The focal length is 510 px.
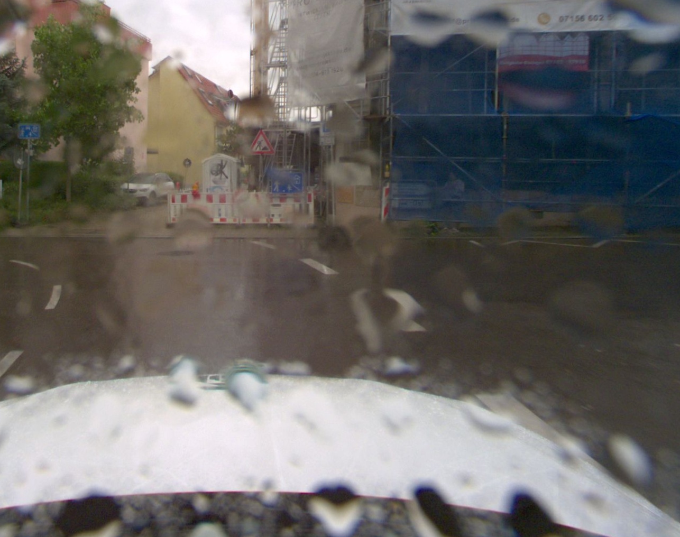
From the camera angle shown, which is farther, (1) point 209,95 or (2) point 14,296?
(1) point 209,95

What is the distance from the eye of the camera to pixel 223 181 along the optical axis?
1550cm

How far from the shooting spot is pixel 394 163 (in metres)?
13.0

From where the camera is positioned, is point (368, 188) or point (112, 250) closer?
point (112, 250)

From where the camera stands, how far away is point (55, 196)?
1812 centimetres

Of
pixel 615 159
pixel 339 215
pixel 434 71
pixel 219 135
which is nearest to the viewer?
pixel 615 159

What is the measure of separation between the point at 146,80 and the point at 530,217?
1060 inches

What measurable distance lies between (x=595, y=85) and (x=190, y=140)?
3092 centimetres

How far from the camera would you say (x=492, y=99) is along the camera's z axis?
14.6 m

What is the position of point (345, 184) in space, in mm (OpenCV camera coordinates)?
(48, -2487, 15681)

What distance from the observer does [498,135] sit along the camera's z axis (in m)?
13.0

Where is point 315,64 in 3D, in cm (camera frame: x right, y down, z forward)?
(-71, -577, 1439)

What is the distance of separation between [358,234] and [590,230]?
5.39 metres

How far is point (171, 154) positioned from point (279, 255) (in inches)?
1273

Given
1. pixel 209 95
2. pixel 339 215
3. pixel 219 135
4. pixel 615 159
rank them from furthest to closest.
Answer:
pixel 209 95
pixel 219 135
pixel 339 215
pixel 615 159

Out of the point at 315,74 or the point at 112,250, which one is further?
the point at 315,74

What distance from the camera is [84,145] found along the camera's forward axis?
1676cm

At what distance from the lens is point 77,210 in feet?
57.1

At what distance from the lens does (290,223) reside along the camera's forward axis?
15.9 m

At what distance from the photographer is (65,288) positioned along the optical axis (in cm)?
669

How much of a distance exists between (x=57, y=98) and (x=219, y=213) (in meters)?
8.25

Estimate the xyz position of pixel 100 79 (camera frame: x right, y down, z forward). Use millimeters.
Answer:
(-8369, -6452, 16011)

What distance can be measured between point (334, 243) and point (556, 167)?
641cm
